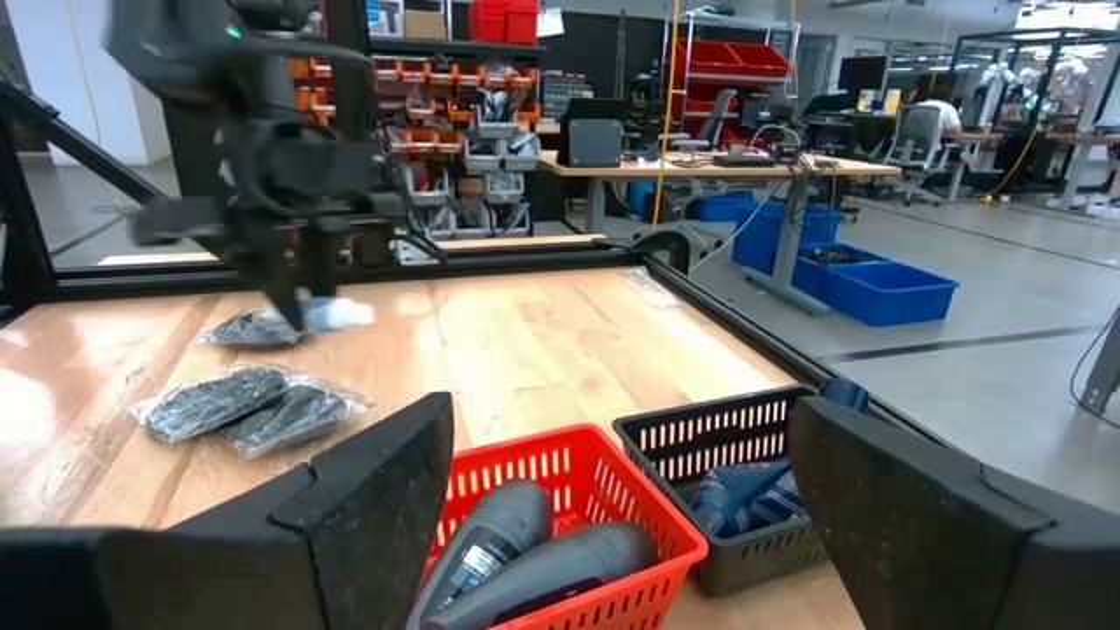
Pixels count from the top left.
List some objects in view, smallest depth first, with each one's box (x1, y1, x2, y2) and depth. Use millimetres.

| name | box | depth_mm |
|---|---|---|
| dark gray bottle | [422, 523, 658, 630] | 237 |
| dark gray bottle | [406, 480, 553, 630] | 272 |
| red plastic bin | [429, 425, 707, 630] | 325 |
| black plastic basket | [614, 385, 828, 597] | 356 |
| clear plastic bagged item | [222, 378, 368, 458] | 400 |
| clear plastic bagged item | [133, 366, 289, 444] | 404 |
| wooden desk | [0, 268, 861, 630] | 538 |
| blue plastic bin | [824, 261, 959, 327] | 2761 |
| blue plastic bin | [793, 243, 884, 301] | 3128 |
| blue plastic bin | [732, 201, 842, 275] | 3423 |
| blue plastic bin | [691, 192, 756, 222] | 4069 |
| red plastic bin | [726, 44, 791, 79] | 4763 |
| black computer monitor | [838, 56, 887, 94] | 4896 |

